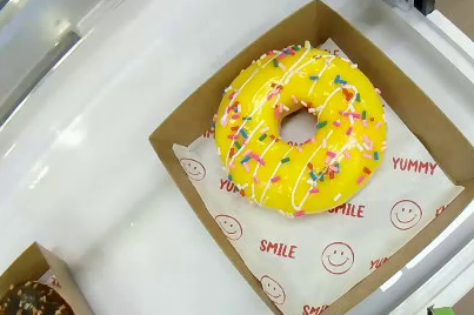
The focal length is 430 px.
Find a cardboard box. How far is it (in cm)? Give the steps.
Position in the image: (315, 24)
Edges: (228, 62), (404, 266)
Size in the image = sqrt((404 - 228)^2 + (266 - 62)^2) = 269 px
Physical size: about 14.8 cm
Depth = focal length * physical size / size in the image = 430 * 14.8 / 269 = 23.7 cm
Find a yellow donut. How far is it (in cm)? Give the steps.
Position in the image: (313, 176)
Edges: (223, 96), (378, 165)
Size in the image = sqrt((378 - 223)^2 + (165 - 96)^2) = 170 px
Physical size: about 9.1 cm
Depth = focal length * physical size / size in the image = 430 * 9.1 / 170 = 23.0 cm
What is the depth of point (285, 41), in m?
0.237
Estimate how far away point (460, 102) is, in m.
0.233
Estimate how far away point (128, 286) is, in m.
0.255
